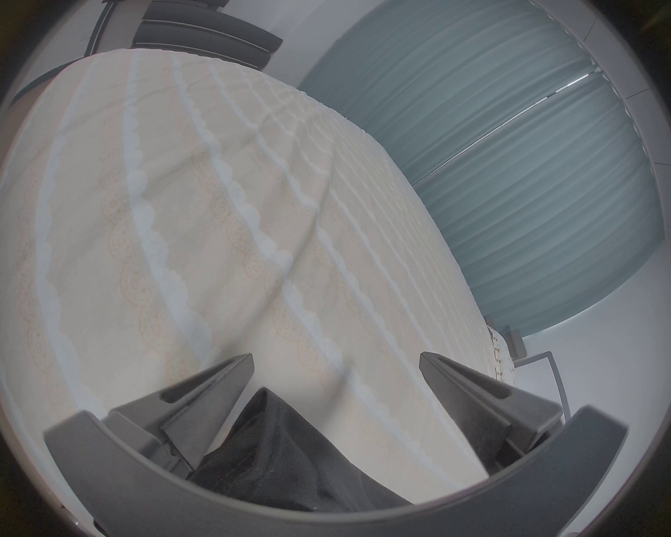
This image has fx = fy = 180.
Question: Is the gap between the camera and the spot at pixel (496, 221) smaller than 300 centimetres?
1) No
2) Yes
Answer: 2)

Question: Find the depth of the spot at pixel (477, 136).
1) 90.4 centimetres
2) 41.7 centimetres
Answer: 1)

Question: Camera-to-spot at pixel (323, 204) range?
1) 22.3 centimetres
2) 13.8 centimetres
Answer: 1)

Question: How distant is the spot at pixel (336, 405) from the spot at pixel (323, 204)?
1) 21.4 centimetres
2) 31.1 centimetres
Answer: 1)

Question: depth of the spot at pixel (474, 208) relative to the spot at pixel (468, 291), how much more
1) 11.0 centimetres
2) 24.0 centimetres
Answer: 2)

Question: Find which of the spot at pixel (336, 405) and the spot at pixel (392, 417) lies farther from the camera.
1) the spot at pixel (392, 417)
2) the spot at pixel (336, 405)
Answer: 1)

